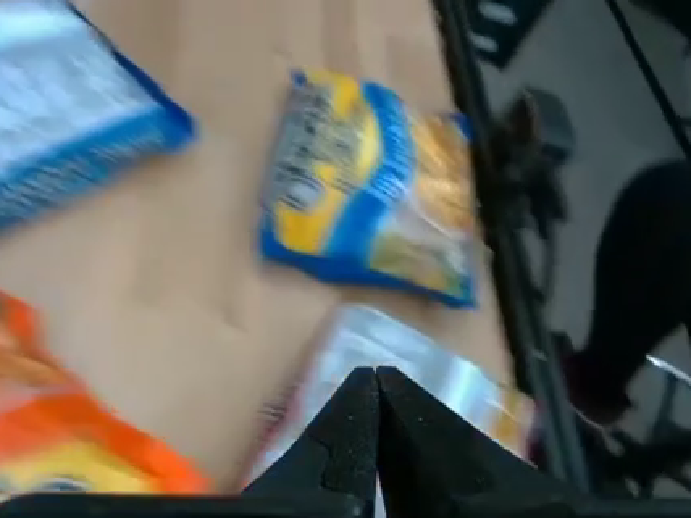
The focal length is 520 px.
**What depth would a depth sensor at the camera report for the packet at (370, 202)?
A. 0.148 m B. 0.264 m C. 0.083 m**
B.

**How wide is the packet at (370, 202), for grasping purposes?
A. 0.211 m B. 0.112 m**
B.

